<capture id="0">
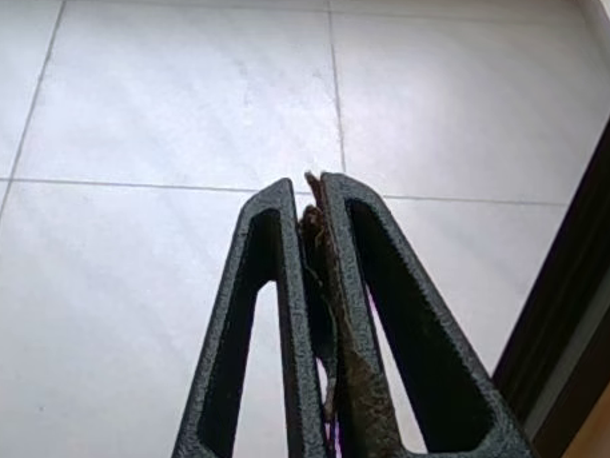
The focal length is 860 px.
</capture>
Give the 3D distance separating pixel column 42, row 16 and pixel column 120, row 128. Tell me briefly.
About 0.43 m apart.
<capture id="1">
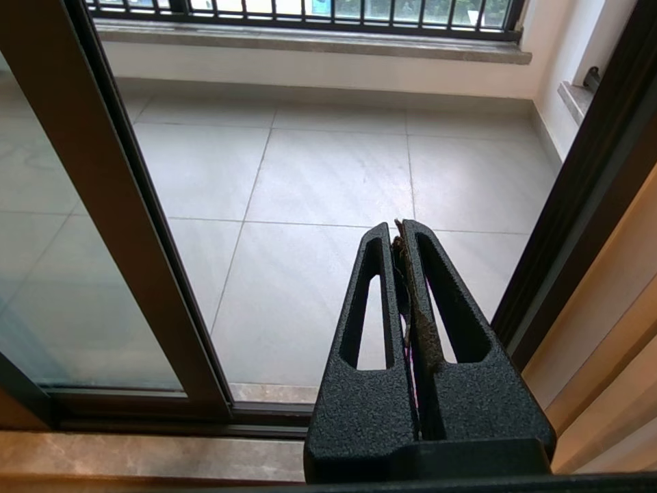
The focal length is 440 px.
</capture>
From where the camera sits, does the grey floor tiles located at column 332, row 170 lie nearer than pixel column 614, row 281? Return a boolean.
False
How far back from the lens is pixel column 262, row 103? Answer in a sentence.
It's about 2.22 m away.
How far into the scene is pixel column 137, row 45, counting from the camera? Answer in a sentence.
It's 2.16 m away.
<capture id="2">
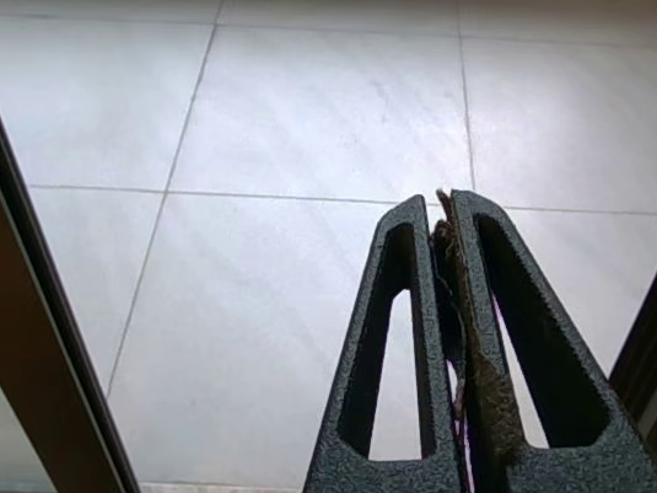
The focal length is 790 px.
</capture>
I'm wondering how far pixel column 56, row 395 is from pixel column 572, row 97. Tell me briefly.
~1.45 m
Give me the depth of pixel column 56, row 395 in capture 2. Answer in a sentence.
Pixel column 56, row 395 in capture 2 sits about 0.84 m away.
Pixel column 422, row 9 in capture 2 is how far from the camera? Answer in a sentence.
Pixel column 422, row 9 in capture 2 sits about 2.11 m away.
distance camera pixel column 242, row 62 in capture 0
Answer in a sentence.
Pixel column 242, row 62 in capture 0 sits about 1.92 m away.
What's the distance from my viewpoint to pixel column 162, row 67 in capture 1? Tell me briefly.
About 2.22 m from the camera.
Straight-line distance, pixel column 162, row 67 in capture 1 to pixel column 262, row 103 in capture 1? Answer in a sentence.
It comes to 0.51 m.
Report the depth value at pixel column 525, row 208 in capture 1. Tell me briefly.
Depth: 1.71 m.
